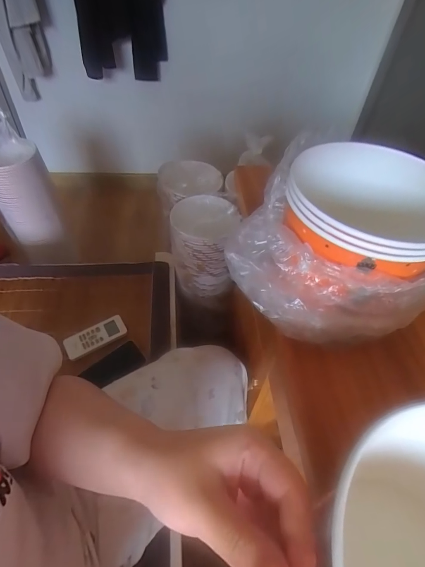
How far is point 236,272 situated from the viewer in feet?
1.156

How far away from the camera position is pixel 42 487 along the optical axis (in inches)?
13.62

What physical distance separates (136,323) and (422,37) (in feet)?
4.597

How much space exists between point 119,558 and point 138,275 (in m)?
0.570

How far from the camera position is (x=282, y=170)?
304 mm

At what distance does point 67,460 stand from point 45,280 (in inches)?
24.82

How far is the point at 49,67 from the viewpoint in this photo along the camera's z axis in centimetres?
146.8

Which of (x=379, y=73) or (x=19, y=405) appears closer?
(x=19, y=405)

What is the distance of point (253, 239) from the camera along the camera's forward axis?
364mm

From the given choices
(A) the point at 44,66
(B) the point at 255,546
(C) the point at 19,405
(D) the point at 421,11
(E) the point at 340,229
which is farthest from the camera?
(A) the point at 44,66

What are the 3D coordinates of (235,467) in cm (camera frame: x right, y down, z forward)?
(1.3, 10.5, 18.5)

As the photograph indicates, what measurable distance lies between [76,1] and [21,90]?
0.476m

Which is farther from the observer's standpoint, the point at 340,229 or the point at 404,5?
the point at 404,5

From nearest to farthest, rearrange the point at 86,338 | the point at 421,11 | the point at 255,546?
the point at 255,546 < the point at 86,338 < the point at 421,11

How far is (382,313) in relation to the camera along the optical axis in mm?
314

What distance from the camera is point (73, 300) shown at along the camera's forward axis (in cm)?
79.2

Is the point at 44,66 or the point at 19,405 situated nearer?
the point at 19,405

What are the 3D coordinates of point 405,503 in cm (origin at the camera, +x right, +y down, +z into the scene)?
(14.9, 16.9, 24.9)

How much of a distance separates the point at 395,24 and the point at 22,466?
1564mm

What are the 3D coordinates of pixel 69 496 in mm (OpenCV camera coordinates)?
(-167, 247, 377)

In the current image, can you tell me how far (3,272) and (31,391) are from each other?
66.8 cm

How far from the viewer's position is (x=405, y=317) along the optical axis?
31.2cm

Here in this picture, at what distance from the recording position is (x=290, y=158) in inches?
12.30
